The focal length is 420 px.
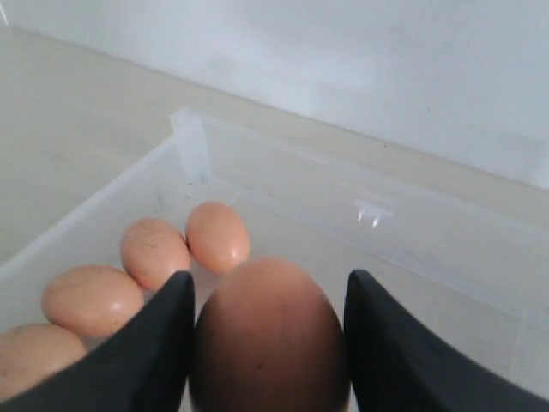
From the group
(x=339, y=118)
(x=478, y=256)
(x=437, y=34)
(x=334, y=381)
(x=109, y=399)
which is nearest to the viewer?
(x=109, y=399)

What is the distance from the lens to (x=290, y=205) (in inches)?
14.18

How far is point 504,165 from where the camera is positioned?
392mm

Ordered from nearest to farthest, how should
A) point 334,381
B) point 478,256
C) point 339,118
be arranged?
point 334,381 < point 478,256 < point 339,118

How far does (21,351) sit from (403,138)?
36.3 cm

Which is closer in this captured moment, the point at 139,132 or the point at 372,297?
the point at 372,297

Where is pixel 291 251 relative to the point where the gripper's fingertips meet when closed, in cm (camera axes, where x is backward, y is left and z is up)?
(-21.1, -1.5, -1.8)

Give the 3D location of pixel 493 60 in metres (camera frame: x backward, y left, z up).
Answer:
(-0.347, -0.179, 0.104)

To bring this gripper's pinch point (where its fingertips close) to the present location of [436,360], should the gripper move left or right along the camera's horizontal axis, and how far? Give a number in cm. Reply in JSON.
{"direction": "right", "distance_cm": 2.9}

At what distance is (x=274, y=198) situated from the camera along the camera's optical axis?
1.199ft

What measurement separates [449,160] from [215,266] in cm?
26.3

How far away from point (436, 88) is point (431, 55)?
1.22 inches

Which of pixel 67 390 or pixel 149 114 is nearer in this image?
pixel 67 390

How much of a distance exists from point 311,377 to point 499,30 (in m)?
0.337

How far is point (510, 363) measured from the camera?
264 millimetres

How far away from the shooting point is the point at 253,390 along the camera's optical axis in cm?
8.8

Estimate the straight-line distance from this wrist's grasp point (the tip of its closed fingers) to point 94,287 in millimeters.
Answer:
171

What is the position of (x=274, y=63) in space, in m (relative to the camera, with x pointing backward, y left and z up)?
(-0.464, -0.002, 0.136)

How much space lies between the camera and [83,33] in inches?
24.16

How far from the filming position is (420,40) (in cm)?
36.9

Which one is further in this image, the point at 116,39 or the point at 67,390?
the point at 116,39

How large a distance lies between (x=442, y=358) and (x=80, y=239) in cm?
25.5

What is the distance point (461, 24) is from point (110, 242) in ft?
1.051

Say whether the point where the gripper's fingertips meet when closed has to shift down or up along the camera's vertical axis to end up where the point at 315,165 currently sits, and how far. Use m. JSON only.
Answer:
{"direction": "up", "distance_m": 0.049}

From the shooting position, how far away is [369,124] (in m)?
0.444

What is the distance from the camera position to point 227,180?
1.258 feet

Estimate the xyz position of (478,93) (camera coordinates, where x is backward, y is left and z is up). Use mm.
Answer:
(-368, -177, 82)
